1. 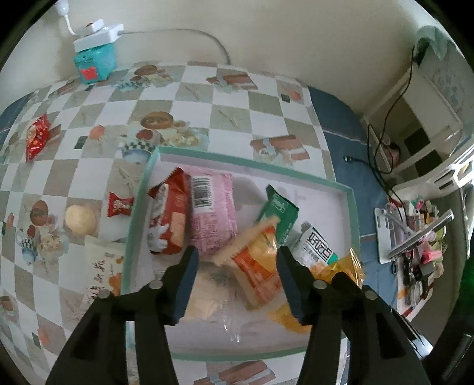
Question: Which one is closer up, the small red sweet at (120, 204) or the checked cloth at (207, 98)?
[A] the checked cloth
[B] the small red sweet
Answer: [B] the small red sweet

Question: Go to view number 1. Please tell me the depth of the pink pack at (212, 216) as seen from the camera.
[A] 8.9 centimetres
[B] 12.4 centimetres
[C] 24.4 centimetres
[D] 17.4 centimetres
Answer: [D] 17.4 centimetres

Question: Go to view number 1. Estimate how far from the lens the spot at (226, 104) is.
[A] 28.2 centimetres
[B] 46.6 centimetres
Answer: [A] 28.2 centimetres

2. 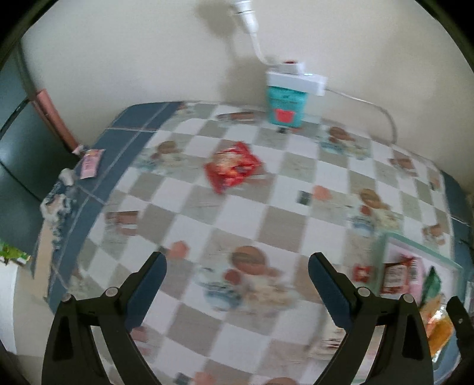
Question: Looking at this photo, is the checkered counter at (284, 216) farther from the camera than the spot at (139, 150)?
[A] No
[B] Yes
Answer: [A] No

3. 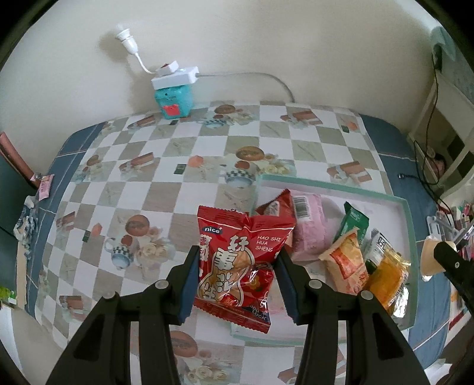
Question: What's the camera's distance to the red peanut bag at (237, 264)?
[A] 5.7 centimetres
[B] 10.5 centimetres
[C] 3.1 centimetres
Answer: [B] 10.5 centimetres

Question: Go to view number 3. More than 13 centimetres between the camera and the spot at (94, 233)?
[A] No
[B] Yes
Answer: [B] Yes

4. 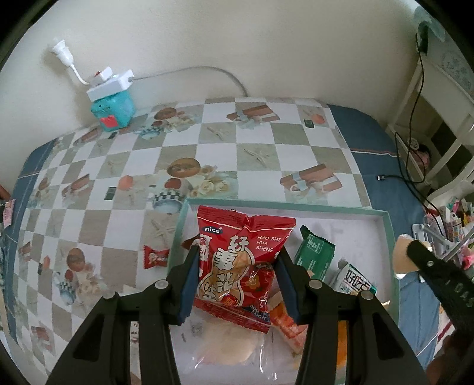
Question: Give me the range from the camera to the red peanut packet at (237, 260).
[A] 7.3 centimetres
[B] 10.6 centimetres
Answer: [B] 10.6 centimetres

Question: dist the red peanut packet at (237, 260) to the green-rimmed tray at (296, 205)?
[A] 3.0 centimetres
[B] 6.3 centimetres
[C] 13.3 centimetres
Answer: [C] 13.3 centimetres

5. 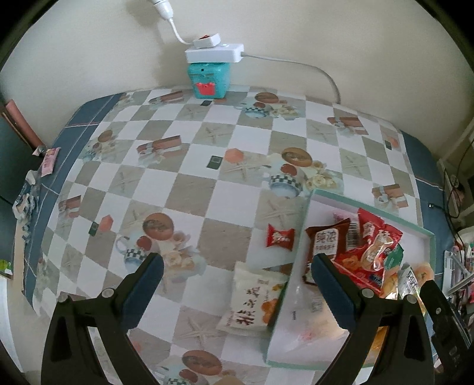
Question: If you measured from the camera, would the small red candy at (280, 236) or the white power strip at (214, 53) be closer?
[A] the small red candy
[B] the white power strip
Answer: [A] the small red candy

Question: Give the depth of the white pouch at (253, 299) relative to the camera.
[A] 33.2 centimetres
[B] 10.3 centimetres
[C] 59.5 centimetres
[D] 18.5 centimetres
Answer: [D] 18.5 centimetres

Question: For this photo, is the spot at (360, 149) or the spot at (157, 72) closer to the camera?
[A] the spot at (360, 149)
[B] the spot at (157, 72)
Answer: [A] the spot at (360, 149)

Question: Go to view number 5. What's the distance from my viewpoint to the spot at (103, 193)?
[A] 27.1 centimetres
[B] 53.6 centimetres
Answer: [A] 27.1 centimetres

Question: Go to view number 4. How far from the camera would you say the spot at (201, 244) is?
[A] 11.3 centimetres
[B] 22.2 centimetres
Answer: [A] 11.3 centimetres

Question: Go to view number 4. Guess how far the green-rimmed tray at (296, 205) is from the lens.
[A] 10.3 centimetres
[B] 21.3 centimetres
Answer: [B] 21.3 centimetres

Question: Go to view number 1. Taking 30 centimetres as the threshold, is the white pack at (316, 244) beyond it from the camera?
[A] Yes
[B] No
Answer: [B] No

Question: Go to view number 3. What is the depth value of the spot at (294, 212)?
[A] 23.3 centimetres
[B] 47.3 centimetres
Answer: [A] 23.3 centimetres

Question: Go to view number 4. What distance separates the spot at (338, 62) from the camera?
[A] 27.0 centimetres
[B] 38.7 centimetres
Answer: [A] 27.0 centimetres

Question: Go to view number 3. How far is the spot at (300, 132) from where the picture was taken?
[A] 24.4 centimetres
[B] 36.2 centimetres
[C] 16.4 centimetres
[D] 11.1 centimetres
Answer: [B] 36.2 centimetres

